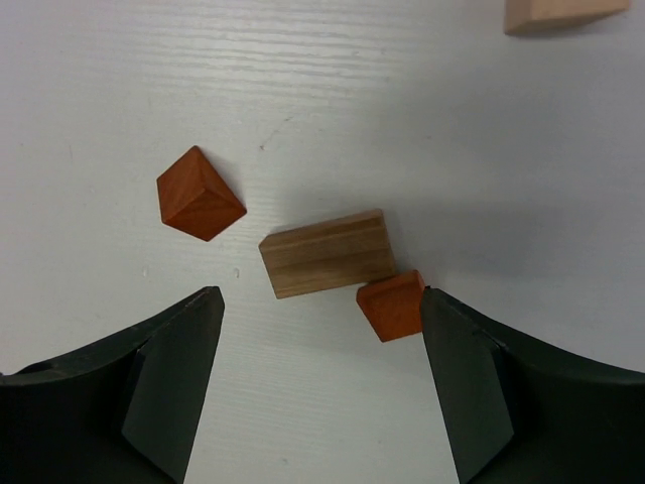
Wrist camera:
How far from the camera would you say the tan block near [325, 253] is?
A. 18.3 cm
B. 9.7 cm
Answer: A.
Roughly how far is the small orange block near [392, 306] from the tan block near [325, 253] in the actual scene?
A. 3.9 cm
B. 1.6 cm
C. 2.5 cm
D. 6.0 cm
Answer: A.
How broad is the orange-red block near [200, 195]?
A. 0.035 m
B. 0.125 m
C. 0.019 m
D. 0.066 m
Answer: A.
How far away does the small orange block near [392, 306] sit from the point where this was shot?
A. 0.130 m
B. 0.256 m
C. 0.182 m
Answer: C.
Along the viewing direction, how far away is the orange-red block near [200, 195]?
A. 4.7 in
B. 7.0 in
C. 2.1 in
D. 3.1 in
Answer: B.
